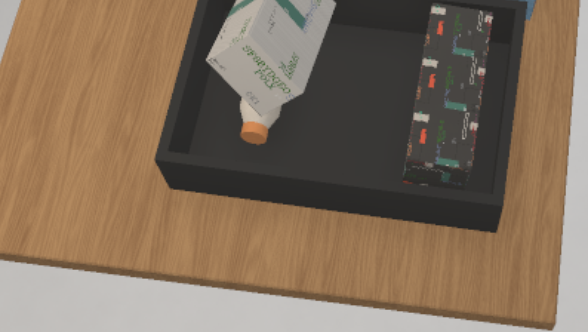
How far into the scene is the box @ (273,33), counting from the camera?
(1) 101.0 cm
(2) 68.8 cm
1

In this picture, how far from the camera is point (488,98)?
(1) 227.6 cm
(2) 112.2 cm
(3) 78.7 cm
(4) 159.8 cm
2

How far off is point (442,60) from whoever took this picture?
(1) 103.5 cm
(2) 188.8 cm
(3) 627.8 cm
(4) 344.3 cm
1

How far is point (341,153) from where the picture was taken?
(1) 445.9 cm
(2) 111.0 cm
(3) 222.5 cm
(4) 893.9 cm
2

